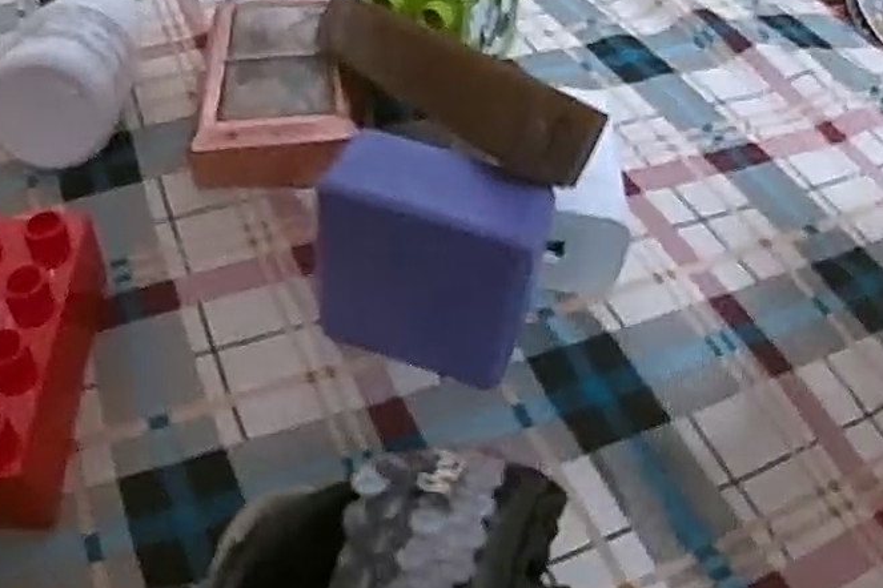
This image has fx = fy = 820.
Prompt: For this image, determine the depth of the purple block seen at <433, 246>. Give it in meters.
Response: 0.133 m

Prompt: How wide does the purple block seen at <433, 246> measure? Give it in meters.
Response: 0.039 m

